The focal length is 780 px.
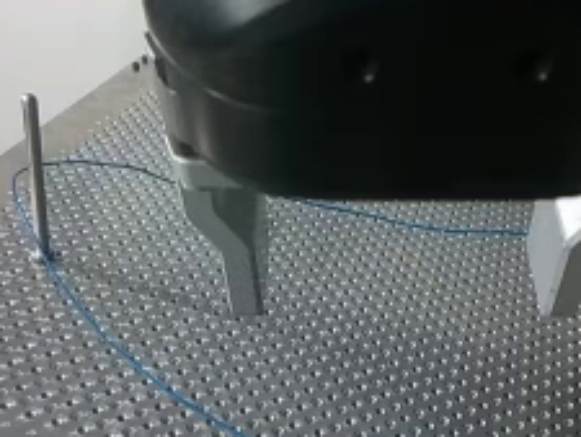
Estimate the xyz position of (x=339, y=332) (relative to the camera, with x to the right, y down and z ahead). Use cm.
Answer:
(4.3, 10.1, 68.8)

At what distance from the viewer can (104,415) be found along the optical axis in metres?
0.58

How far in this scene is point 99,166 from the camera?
34.36 inches

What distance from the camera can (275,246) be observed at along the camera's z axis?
2.582ft

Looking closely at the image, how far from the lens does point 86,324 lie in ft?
2.16

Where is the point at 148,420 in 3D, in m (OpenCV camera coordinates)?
(-0.104, 0.148, 0.578)

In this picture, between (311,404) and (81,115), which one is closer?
(311,404)

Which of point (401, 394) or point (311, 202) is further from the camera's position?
point (311, 202)

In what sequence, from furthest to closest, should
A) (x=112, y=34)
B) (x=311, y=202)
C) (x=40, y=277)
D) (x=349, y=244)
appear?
(x=112, y=34), (x=311, y=202), (x=349, y=244), (x=40, y=277)

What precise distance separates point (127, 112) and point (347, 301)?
418 millimetres

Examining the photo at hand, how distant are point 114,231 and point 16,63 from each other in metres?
1.14

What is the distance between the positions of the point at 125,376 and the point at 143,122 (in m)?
0.43

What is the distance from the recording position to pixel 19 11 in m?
1.70

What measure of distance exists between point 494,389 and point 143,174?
0.44m

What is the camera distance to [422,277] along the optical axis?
30.41 inches

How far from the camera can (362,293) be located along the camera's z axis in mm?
739

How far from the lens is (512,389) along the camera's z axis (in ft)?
2.14

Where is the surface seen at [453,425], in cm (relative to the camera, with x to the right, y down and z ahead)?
(12.9, 16.4, 60.8)

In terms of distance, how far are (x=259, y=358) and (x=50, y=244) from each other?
0.24 meters

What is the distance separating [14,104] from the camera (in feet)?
6.01

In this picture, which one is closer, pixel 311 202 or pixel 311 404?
pixel 311 404

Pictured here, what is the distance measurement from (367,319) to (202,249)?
0.18 m

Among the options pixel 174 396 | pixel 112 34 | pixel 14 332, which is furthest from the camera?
pixel 112 34
